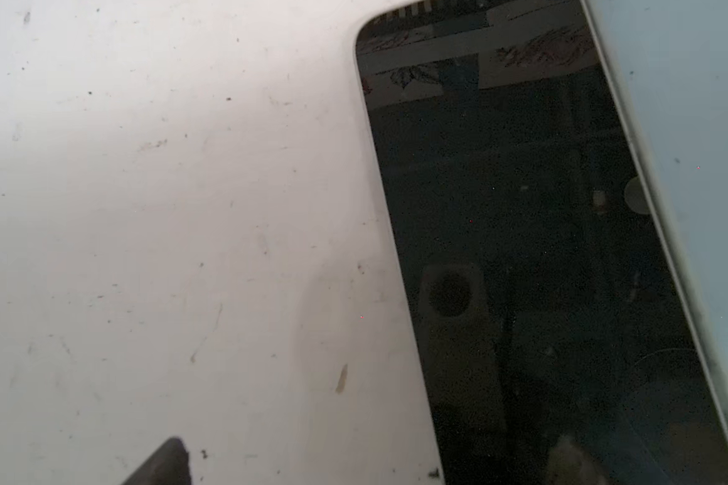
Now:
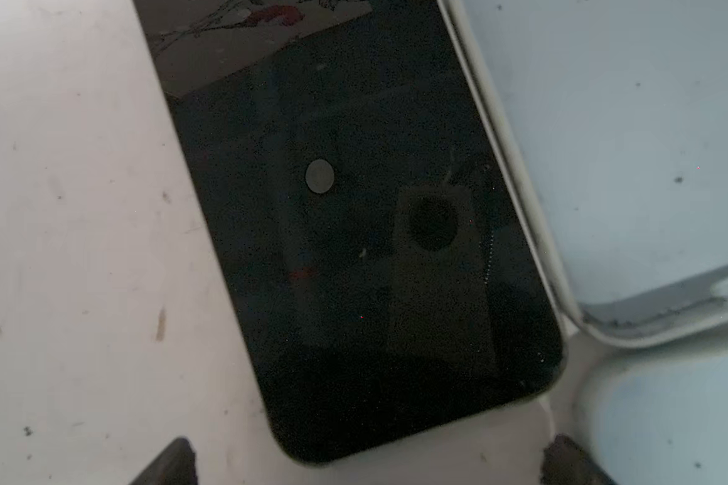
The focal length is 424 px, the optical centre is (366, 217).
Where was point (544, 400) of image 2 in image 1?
out of view
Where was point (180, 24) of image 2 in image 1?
[402, 132]
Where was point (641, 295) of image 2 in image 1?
out of view
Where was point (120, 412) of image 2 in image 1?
[294, 452]
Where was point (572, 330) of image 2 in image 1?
out of view
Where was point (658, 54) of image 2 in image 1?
out of view
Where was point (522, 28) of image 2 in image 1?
[696, 180]
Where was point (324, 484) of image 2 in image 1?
out of view
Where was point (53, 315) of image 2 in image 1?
[244, 353]
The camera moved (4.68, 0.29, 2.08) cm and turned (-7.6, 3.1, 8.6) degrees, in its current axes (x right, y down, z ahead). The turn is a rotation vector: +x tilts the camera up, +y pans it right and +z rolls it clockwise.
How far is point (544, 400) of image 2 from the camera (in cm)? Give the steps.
Same point in image 1: out of view, so can't triangulate
Depth by eye ≈ 9.8 cm
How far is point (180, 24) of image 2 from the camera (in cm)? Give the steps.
Same point in image 1: (402, 132)
Lens distortion: small, but non-square pixels can throw off triangulation
Depth by eye ≈ 10.9 cm
